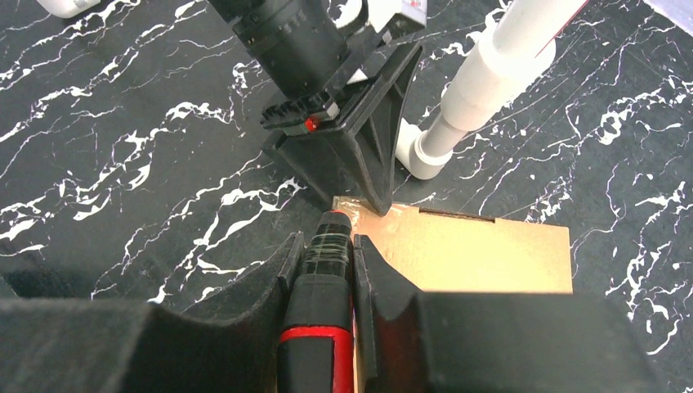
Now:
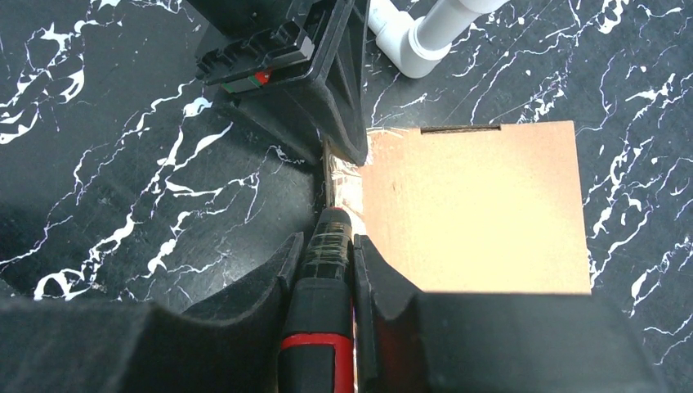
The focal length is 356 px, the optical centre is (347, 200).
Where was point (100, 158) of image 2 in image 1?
[149, 235]
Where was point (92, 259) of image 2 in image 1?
hidden
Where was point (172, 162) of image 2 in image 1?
[206, 242]
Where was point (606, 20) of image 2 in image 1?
[606, 133]
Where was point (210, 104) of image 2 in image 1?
[244, 195]
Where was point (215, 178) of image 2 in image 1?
[240, 258]
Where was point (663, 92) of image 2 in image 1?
[675, 199]
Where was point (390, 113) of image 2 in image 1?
hidden
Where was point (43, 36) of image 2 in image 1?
[127, 139]
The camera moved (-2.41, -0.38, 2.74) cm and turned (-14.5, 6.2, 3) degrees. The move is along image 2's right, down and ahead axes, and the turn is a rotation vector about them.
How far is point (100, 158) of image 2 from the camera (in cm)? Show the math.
Match in image 1: (149, 235)
Lens distortion: small
Corrected for the turn = (149, 235) rotated by (14.5, -6.2, -3) degrees = (94, 156)
Disparity in x = 94 − 100 = -6 px, too small to triangulate
Depth by eye ≈ 26.5 cm
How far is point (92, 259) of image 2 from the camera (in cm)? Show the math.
Match in image 1: hidden, so can't triangulate
Depth by eye ≈ 26.2 cm
